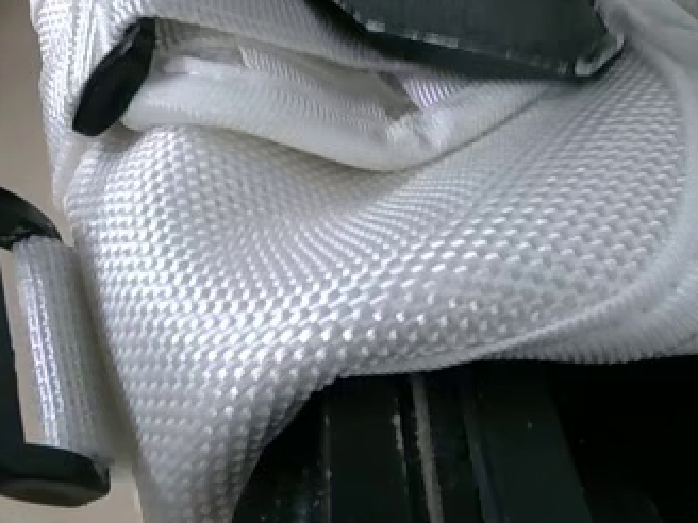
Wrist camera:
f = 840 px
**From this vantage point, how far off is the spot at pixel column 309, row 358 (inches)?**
The camera sees the spot at pixel column 309, row 358 at a depth of 2.5 in.

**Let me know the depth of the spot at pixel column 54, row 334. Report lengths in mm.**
The spot at pixel column 54, row 334 appears at a camera distance of 87 mm.

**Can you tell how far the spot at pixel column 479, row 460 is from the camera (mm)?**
The spot at pixel column 479, row 460 is at a depth of 61 mm.

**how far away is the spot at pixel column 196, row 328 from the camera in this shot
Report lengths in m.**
The depth of the spot at pixel column 196, row 328 is 0.072 m.

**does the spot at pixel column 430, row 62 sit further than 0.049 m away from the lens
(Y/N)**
Y.

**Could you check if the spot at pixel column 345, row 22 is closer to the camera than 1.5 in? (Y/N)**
N.

